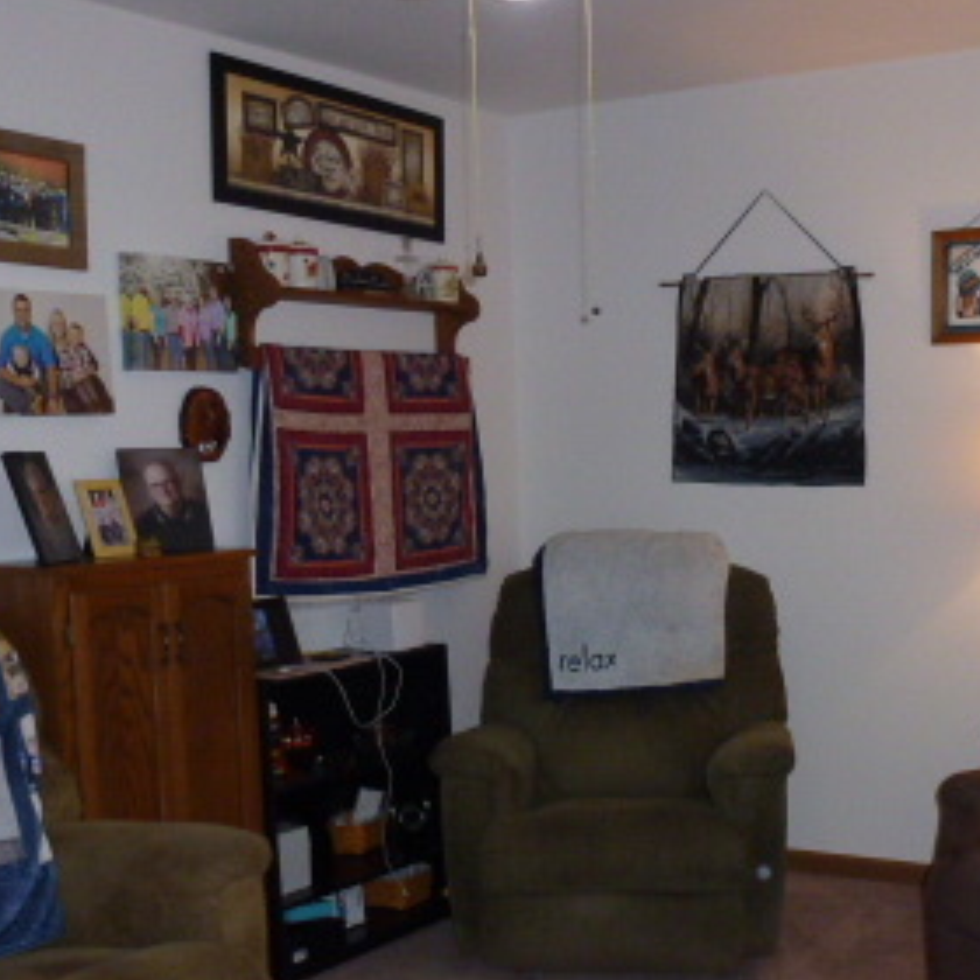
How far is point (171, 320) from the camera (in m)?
3.930
